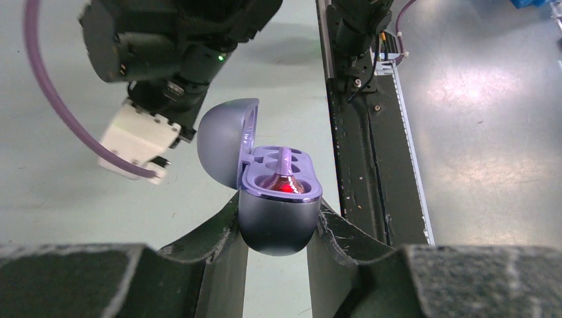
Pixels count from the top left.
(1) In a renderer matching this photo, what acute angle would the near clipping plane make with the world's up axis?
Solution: 69 deg.
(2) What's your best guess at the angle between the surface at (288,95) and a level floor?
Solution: 0 deg.
